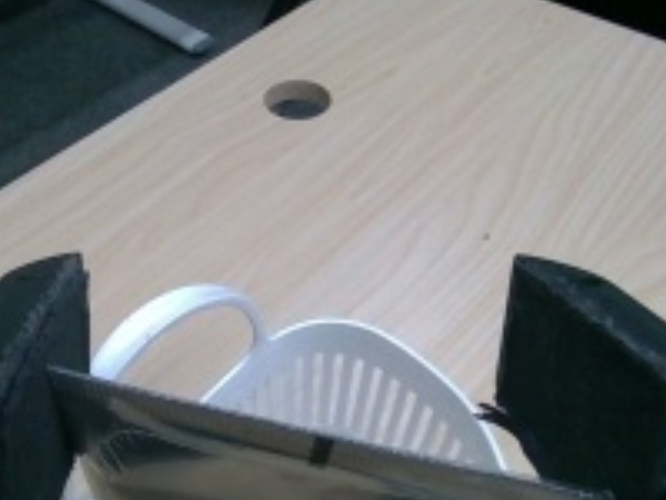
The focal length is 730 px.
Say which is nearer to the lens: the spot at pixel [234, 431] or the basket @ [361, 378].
spot at pixel [234, 431]
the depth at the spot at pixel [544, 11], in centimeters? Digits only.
64.3
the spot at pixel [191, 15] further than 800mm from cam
Yes.
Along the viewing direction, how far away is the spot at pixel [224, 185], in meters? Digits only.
0.475
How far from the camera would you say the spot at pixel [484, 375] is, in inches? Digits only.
15.3
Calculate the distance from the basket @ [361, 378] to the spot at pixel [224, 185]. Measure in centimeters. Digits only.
22.1
